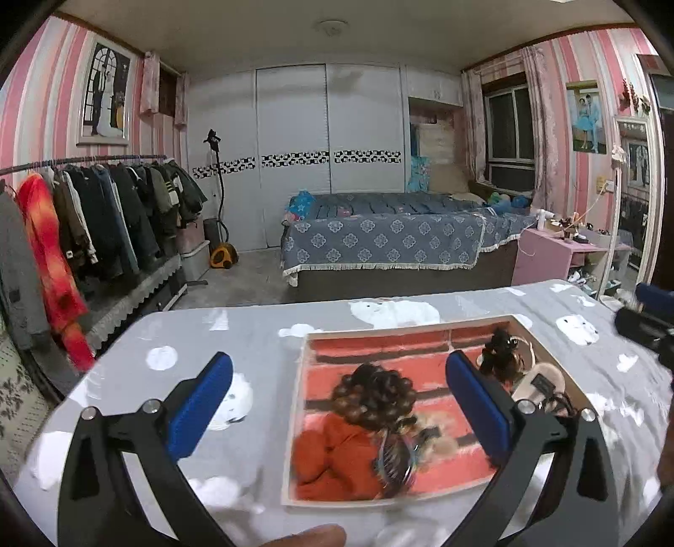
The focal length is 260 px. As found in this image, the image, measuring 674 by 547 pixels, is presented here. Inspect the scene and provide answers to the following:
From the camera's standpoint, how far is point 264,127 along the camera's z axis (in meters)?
2.839

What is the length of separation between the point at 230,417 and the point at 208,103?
12.272 ft

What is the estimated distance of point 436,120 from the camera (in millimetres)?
3160

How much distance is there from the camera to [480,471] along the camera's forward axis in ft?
0.535

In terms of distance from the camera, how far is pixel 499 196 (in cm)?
243.7

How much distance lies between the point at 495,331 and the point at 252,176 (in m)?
3.358

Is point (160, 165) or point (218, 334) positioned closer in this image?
point (218, 334)

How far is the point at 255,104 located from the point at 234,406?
3526 millimetres

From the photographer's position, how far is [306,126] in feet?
9.544

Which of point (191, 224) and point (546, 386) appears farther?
point (191, 224)

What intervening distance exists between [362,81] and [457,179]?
1920 mm

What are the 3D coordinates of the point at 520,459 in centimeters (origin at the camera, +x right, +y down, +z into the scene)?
(4.4, 4.4, 3.9)

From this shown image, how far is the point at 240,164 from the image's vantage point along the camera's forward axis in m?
2.984

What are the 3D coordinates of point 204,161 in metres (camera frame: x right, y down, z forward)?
(-1.775, -1.527, 2.882)

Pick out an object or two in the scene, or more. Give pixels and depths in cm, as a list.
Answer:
- orange scrunchie (333, 455): 16.5 cm

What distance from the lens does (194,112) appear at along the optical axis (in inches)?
101.40

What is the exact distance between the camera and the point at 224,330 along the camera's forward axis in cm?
41.1

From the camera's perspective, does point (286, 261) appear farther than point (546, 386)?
Yes
